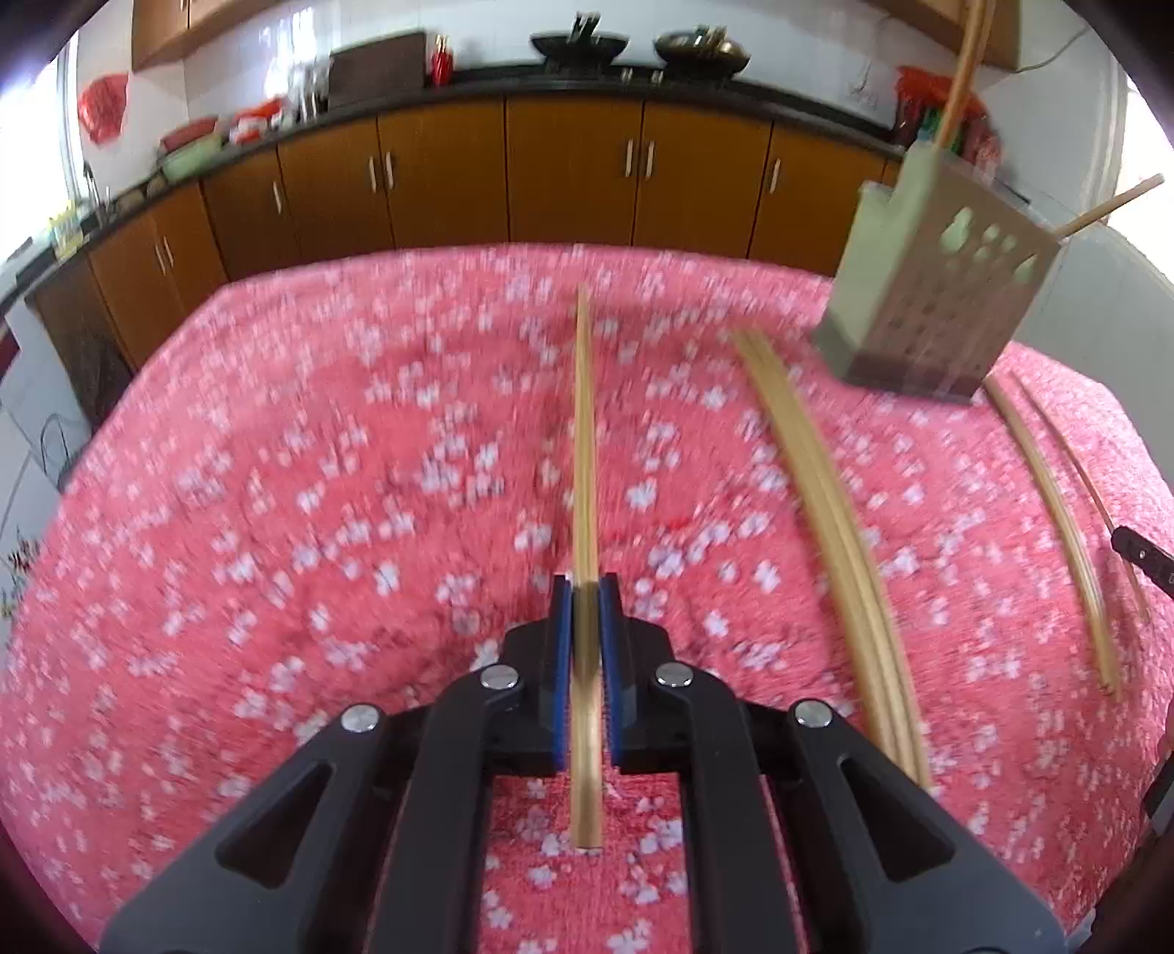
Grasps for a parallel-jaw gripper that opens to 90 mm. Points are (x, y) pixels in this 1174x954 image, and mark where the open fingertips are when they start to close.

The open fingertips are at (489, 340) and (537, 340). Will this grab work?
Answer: No

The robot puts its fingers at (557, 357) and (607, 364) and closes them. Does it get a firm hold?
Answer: Yes

